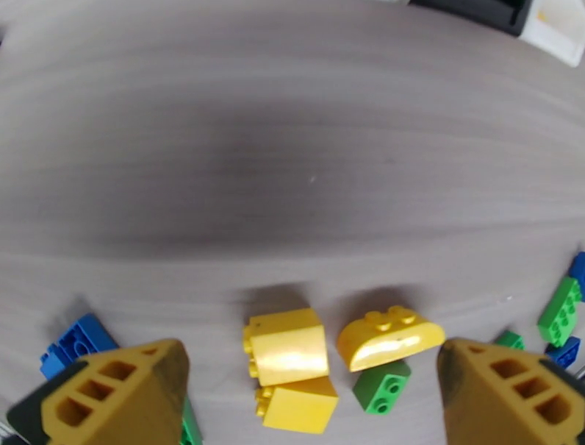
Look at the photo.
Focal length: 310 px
the spot at pixel column 374, row 104 range from camera: 7.2 inches.
estimated 3D distance, the spot at pixel column 311, row 102 to the spot at pixel column 392, row 283: 4.9 inches.
measured distance the spot at pixel column 218, row 407 to the spot at pixel column 494, row 240: 9.4 inches.
depth of the spot at pixel column 392, row 283: 7.4 inches.
